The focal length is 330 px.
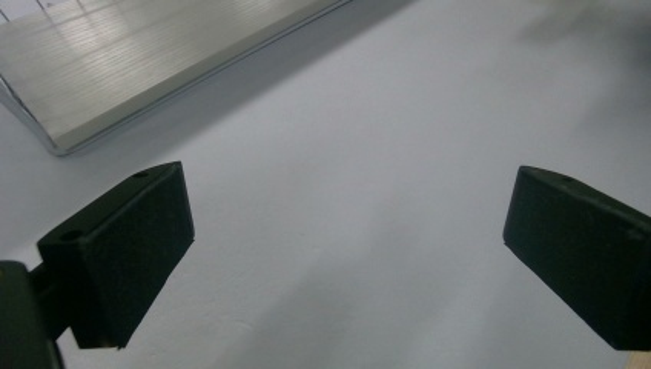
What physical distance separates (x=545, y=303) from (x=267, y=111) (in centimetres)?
18.1

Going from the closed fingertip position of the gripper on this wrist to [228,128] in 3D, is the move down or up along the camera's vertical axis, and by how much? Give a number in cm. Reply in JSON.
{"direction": "up", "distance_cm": 3.7}

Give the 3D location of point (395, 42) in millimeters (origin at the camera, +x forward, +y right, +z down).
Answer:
(264, 55, -113)

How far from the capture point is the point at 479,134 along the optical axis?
0.676 ft

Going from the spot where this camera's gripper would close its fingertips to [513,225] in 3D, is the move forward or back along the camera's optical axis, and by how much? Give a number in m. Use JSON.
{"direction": "back", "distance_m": 0.024}

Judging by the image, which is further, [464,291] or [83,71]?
[83,71]

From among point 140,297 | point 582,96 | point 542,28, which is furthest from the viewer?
point 542,28

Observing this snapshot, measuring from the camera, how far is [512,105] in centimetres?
22.2

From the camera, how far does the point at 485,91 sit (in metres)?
0.231

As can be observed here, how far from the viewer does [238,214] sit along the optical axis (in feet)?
0.559

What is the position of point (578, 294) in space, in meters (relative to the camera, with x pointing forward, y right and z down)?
(0.069, 0.053, 0.023)

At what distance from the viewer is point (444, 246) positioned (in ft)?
0.527

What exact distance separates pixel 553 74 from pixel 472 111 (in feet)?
0.271

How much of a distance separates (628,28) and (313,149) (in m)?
0.296

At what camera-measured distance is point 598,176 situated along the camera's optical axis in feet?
0.617

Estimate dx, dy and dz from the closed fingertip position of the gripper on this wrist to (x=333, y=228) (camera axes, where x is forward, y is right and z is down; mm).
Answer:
(55, -6, 20)

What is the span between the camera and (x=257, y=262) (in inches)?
6.12

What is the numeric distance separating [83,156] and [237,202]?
0.326 feet

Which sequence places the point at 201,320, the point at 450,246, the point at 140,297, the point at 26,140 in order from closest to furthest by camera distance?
the point at 140,297
the point at 201,320
the point at 450,246
the point at 26,140

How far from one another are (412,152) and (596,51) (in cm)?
19.3

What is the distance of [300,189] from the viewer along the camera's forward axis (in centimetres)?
18.0

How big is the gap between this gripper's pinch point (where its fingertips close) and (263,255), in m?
0.068

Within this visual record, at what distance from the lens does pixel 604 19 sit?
0.941 feet

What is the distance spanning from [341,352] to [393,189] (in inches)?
3.37

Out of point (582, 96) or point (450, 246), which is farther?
point (582, 96)

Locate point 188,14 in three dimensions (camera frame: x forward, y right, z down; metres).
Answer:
(0.256, -0.107, -0.132)

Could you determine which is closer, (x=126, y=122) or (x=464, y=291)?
(x=464, y=291)
